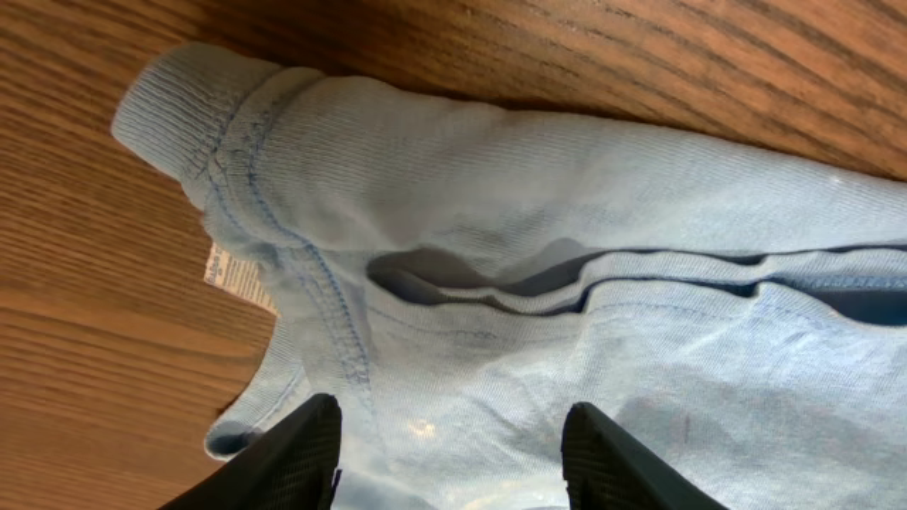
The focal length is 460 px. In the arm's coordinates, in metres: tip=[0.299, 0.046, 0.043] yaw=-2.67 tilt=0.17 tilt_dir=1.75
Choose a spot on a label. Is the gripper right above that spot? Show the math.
Label: at (231, 274)
Where the gripper would land: (460, 283)
Error right in the picture ≈ -0.072 m
Error up in the picture ≈ -0.006 m
Picture right, in the arm's axes = (cos(yaw), sin(yaw)) = (cos(-2.67), sin(-2.67)) = (-0.891, -0.454)
Picture up, in the arm's axes = (-sin(yaw), cos(yaw)) = (0.454, -0.891)
Move = error right × picture right + error up × picture up = -0.072 × (-0.891, -0.454) + (-0.006) × (0.454, -0.891) = (0.061, 0.038) m
Target = tip + move = (0.299, 0.046) + (0.061, 0.038) = (0.360, 0.084) m
Length of the move = √(0.061² + 0.038²) = 0.072 m
Lined up (within 0.02 m)? 0.072 ≥ 0.02, so no
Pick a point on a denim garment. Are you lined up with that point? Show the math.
Denim garment: at (527, 261)
Where the gripper would land: (460, 283)
Error right in the picture ≈ 0.018 m
Error up in the picture ≈ 0.009 m
Picture right, in the arm's axes = (cos(yaw), sin(yaw)) = (cos(-2.67), sin(-2.67)) = (-0.891, -0.454)
Picture up, in the arm's axes = (-sin(yaw), cos(yaw)) = (0.454, -0.891)
Move = error right × picture right + error up × picture up = 0.018 × (-0.891, -0.454) + 0.009 × (0.454, -0.891) = (-0.012, -0.016) m
Target = tip + move = (0.299, 0.046) + (-0.012, -0.016) = (0.287, 0.030) m
Length of the move = √((-0.012)² + (-0.016)²) = 0.02000 m
Lined up (within 0.02 m)? 0.02000 ≥ 0.02, so no
